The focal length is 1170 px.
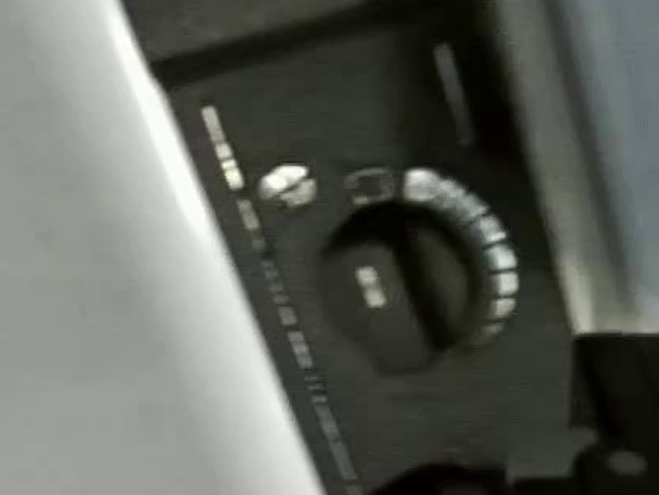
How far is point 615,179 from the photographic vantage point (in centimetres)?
17.6

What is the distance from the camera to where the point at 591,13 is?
0.17 meters

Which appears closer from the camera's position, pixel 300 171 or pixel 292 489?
pixel 300 171

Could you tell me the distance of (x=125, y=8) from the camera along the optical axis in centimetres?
17.4

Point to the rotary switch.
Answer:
(394, 285)

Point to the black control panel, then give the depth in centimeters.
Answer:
(465, 399), 19.1 centimeters

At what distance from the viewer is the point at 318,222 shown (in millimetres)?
183

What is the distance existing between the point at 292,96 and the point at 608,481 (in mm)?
79

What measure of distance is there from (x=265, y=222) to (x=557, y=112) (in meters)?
0.05

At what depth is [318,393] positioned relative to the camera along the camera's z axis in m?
0.20

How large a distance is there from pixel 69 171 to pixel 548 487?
9.2 centimetres

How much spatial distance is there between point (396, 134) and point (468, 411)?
0.05m

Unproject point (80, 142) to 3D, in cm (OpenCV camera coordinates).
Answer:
(-3.8, -1.6, 18.3)

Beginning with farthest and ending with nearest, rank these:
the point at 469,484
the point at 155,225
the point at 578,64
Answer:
1. the point at 155,225
2. the point at 578,64
3. the point at 469,484

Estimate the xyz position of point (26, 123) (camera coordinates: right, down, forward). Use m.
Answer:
(-0.045, -0.018, 0.178)

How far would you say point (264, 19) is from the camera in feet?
0.56

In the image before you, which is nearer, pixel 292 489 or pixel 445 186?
pixel 445 186

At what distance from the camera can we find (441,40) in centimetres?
16.6

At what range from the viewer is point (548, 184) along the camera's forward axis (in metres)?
0.18
